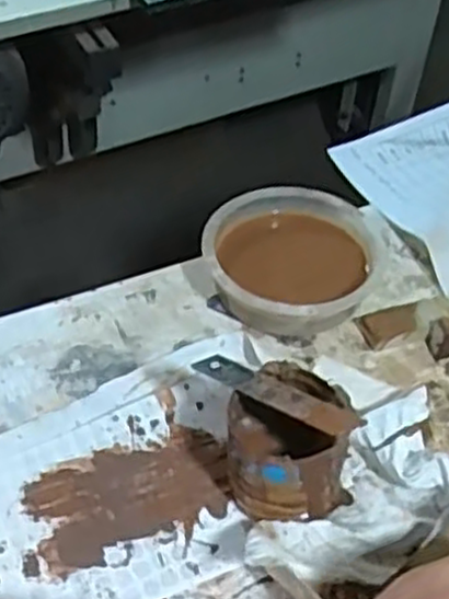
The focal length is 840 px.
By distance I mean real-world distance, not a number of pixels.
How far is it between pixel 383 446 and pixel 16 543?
0.224 metres

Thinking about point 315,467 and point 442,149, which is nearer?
point 315,467

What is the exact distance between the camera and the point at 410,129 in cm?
77.9

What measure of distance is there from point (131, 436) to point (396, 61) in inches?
59.41

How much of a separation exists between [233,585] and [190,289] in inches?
9.33

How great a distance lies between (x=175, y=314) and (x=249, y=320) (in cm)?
5.4

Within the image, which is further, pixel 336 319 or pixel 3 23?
pixel 3 23

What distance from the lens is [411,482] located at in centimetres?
52.0

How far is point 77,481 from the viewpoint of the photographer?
509 mm

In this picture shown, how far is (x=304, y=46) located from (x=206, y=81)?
0.232m

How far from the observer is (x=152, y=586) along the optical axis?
46.6 centimetres

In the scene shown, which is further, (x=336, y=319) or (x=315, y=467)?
(x=336, y=319)

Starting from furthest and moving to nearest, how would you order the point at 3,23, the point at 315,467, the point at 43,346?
the point at 3,23
the point at 43,346
the point at 315,467

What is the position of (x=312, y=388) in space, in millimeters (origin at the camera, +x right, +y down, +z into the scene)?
(49, 51, 479)

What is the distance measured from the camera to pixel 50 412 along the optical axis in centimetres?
54.5

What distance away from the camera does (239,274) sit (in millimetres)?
631

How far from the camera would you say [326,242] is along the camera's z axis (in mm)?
649

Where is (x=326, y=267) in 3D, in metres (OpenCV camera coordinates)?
(0.076, -0.023, 0.644)

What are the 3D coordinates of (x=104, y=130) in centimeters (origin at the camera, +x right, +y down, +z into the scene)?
(-22.3, -30.9, 154.9)

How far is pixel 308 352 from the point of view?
60.5 cm

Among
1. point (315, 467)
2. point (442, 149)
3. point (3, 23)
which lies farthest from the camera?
point (3, 23)

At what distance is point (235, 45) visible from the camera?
158.6 cm

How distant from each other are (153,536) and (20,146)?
1066mm
